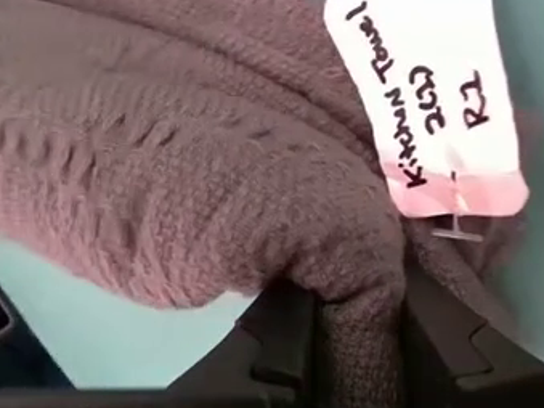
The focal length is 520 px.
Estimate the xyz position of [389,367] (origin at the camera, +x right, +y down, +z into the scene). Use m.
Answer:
(0.019, 0.026, 0.084)

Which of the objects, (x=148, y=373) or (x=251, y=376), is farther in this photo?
(x=148, y=373)

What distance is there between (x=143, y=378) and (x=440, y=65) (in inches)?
9.65

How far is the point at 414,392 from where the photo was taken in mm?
78

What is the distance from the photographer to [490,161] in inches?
3.81

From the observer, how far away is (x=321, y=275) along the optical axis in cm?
8.8

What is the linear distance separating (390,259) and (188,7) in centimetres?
7.4

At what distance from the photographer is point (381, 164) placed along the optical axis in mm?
111

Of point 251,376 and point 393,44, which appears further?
point 393,44

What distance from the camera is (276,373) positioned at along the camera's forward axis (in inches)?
2.45

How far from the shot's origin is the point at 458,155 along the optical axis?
100 millimetres

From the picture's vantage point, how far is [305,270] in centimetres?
8.9

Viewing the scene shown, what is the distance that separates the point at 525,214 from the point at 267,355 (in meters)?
0.068

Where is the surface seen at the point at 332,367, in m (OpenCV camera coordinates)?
(0.010, 0.026, 0.083)

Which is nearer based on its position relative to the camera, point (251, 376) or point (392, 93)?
point (251, 376)

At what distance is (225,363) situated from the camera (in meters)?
0.064

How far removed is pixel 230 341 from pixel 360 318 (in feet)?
0.082
